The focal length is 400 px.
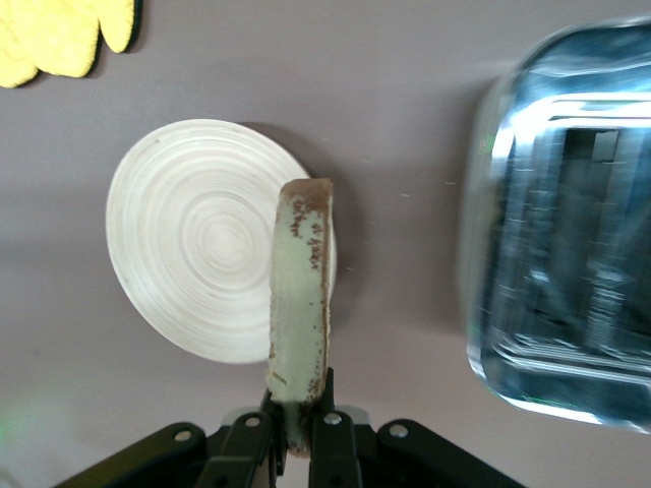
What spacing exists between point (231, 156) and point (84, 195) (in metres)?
0.255

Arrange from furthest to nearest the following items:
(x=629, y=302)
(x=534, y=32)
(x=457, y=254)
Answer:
(x=457, y=254) → (x=534, y=32) → (x=629, y=302)

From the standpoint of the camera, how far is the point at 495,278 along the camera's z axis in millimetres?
255

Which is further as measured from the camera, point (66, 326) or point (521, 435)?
point (66, 326)

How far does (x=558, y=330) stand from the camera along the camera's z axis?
264 millimetres

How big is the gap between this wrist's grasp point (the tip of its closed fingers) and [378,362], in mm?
348

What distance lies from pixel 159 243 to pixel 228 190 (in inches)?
4.94

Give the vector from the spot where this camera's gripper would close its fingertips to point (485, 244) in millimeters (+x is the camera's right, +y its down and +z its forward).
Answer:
(112, -60, 89)

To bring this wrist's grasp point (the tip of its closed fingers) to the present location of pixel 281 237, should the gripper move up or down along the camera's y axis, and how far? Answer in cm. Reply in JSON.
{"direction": "up", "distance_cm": 6.3}

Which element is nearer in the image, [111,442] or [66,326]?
[66,326]

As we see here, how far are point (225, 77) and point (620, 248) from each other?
414mm

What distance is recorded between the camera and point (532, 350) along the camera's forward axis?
0.265 meters

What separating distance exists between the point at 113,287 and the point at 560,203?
1.889 feet

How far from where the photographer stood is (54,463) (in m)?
0.723

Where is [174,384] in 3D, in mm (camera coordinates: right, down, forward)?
(-232, 211, 593)

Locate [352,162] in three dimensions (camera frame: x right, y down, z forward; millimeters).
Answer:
(27, -92, 437)

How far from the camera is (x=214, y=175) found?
0.463 m

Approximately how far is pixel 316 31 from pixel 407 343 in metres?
0.366

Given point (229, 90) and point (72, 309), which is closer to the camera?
point (229, 90)

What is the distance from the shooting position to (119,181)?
0.481 meters

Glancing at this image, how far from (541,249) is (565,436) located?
333 millimetres

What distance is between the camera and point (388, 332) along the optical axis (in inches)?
18.84

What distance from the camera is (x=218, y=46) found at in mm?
442

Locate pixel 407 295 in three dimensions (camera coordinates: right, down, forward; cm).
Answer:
(9.3, 5.8, 46.0)

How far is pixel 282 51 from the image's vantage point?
1.395ft

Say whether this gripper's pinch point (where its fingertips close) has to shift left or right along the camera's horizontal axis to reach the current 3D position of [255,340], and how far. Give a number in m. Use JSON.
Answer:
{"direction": "left", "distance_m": 0.080}

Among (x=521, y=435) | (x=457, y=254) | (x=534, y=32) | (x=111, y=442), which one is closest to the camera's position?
(x=534, y=32)
